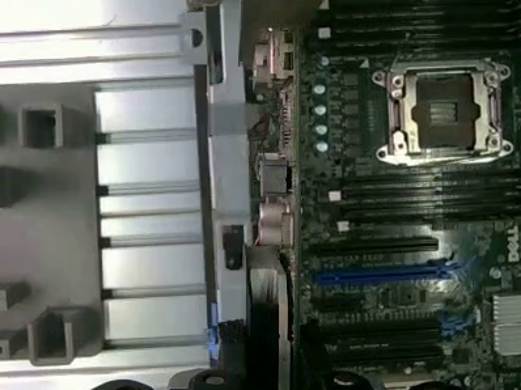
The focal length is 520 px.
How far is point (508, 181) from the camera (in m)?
0.377
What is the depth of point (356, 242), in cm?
37.6
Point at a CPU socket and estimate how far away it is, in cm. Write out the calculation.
Location: (445, 104)
Opposite edges: (388, 114), (500, 110)
Span in the image = √((500 - 388)² + (114 - 110)²) = 112 px
Real span ≈ 8.2 cm
Distance from the camera = focal length · real span / span in the image = 520 · 8.2 / 112 = 38.1 cm
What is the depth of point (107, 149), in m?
0.393
